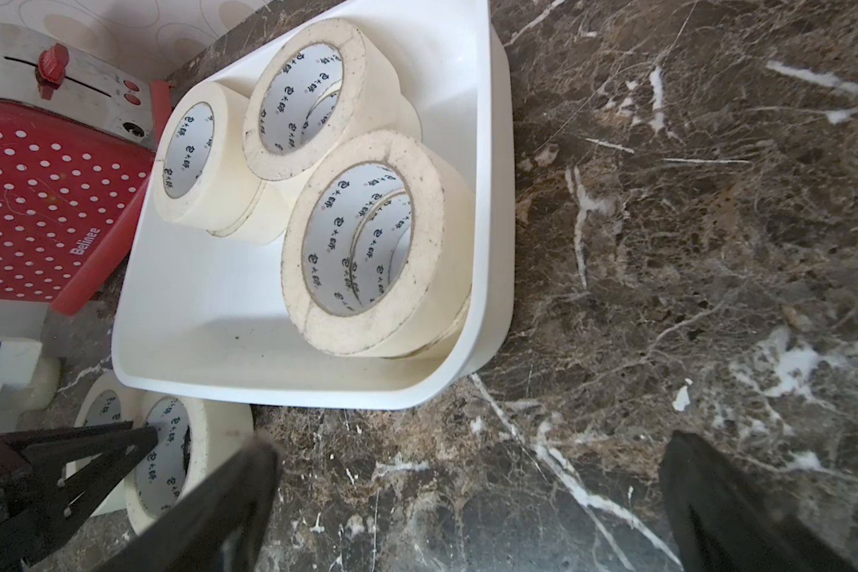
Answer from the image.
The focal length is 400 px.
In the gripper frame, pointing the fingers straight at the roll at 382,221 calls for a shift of 6.2 cm left and 2.6 cm down.
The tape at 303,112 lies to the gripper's left.
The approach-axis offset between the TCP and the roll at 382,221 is 17.4 cm.
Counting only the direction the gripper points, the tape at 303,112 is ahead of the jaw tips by 26.4 cm.
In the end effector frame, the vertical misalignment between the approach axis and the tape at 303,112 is 2.1 cm up.
